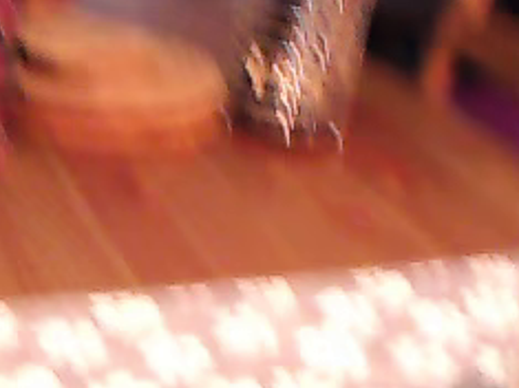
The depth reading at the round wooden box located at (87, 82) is 0.659 m.
